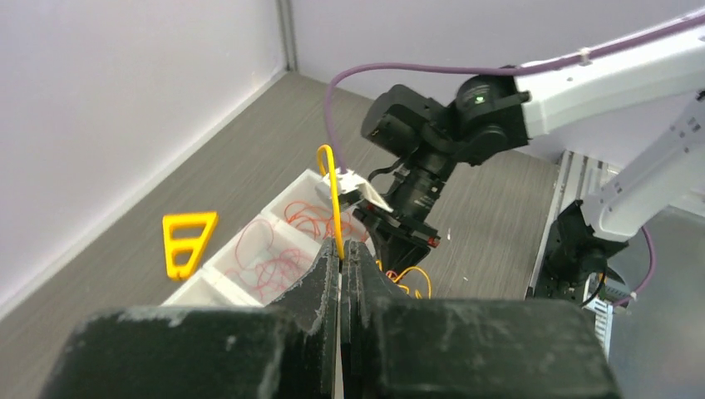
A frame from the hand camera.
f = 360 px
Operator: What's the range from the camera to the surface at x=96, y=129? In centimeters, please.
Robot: The camera is 60.3 centimeters from the surface at x=96, y=129.
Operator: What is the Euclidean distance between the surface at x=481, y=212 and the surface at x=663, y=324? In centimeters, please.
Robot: Looks like 32.3 centimeters.
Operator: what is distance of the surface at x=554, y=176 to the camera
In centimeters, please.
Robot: The camera is 75.0 centimeters from the surface at x=554, y=176.
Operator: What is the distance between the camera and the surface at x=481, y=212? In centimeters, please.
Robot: That's 69.0 centimeters.
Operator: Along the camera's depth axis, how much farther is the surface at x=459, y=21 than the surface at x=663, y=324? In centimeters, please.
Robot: It's 15.1 centimeters deeper.
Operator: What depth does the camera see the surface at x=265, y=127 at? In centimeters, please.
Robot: 82.9 centimeters, roughly.
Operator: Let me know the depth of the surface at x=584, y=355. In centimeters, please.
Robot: Roughly 3.1 centimeters.
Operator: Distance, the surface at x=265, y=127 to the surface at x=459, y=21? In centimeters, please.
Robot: They're about 46.9 centimeters apart.
